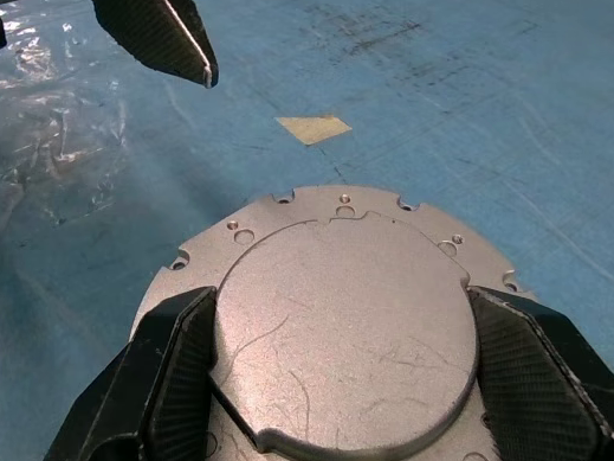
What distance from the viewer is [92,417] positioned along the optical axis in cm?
6.1

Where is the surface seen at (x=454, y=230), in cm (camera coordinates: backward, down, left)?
(-12.0, 0.0, -3.7)

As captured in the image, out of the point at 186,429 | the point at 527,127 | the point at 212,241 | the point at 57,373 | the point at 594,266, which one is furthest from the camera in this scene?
the point at 527,127

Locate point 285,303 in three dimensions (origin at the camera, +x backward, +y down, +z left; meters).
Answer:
(-0.097, 0.016, 0.004)

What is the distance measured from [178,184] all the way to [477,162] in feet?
0.414

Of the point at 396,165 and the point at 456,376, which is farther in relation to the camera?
the point at 396,165

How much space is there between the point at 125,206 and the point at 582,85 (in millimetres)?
226

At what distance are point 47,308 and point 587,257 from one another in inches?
7.32

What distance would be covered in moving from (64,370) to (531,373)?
0.128 meters

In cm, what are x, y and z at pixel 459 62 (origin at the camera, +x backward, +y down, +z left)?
(-25.9, -9.1, -8.3)

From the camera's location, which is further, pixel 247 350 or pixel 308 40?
pixel 308 40

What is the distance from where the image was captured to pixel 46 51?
0.286 m

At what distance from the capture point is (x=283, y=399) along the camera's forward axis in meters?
0.083

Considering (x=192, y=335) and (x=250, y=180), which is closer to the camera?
(x=192, y=335)

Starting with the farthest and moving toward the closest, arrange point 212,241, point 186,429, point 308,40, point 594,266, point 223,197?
point 308,40
point 223,197
point 594,266
point 212,241
point 186,429

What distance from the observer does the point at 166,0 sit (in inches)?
4.30

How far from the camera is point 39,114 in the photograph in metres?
0.237

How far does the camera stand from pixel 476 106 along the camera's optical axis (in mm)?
229

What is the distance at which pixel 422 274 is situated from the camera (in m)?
0.103

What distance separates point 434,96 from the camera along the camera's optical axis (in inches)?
9.31

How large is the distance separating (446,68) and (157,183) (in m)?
0.164

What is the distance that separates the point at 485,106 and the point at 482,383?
0.562 feet

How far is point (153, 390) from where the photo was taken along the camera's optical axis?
6.5cm
